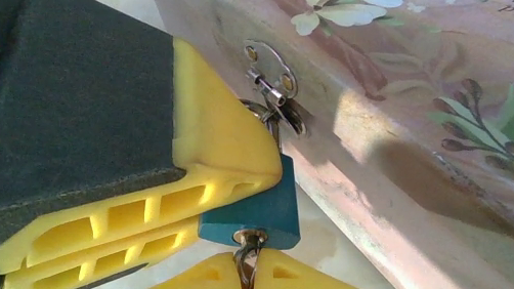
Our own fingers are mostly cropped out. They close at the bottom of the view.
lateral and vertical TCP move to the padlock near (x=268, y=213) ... Right 0.2 in, then up 0.5 in
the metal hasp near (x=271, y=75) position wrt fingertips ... Right 0.4 in, then up 1.3 in, then forward 1.9 in
